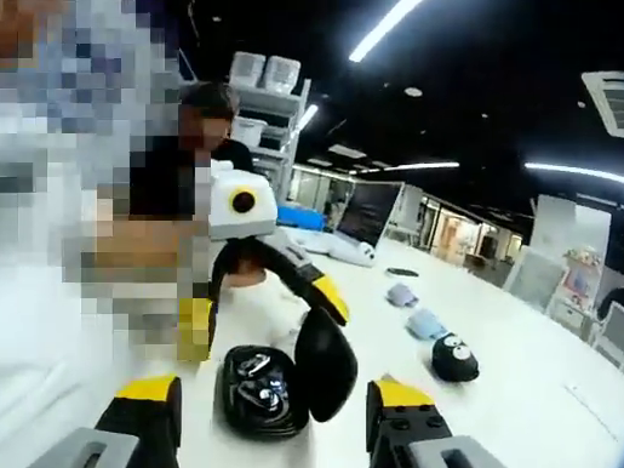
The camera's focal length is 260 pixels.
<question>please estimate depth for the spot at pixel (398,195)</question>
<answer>73.2 centimetres or so.</answer>
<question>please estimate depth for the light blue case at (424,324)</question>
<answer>31.6 centimetres or so.</answer>
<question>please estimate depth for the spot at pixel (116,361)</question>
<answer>13.5 centimetres or so.</answer>
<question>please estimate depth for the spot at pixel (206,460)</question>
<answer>9.0 centimetres or so.</answer>
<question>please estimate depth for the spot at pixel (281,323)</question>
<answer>27.9 centimetres or so.</answer>
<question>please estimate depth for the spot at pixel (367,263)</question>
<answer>68.0 centimetres or so.</answer>
